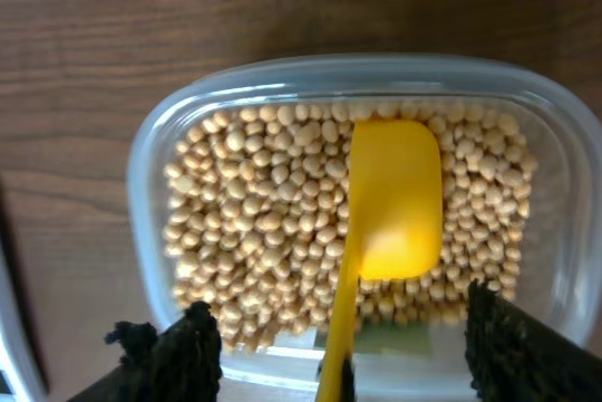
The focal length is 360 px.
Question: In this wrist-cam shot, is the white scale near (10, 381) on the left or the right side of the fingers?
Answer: left

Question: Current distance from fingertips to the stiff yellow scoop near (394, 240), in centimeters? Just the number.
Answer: 3.8

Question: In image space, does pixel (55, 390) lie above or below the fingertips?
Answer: below

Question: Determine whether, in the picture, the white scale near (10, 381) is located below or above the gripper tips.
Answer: below

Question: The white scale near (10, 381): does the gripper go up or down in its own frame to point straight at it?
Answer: down

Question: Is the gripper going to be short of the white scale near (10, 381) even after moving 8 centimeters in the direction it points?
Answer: yes

